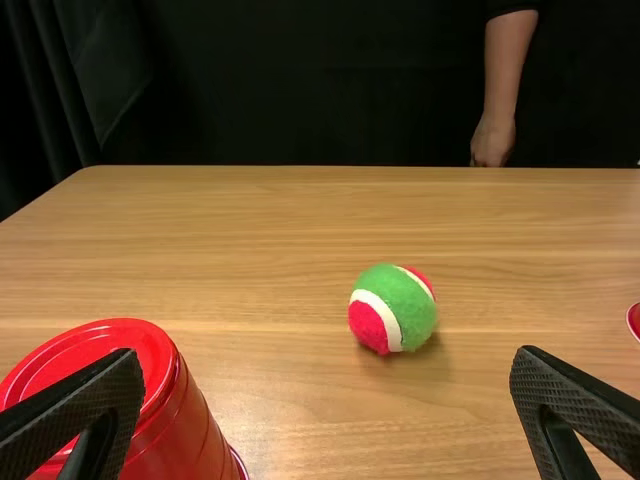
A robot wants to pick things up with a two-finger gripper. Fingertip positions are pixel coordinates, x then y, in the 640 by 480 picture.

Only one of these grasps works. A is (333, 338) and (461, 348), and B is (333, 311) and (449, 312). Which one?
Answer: B

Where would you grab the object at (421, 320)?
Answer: [[335, 305], [452, 322]]

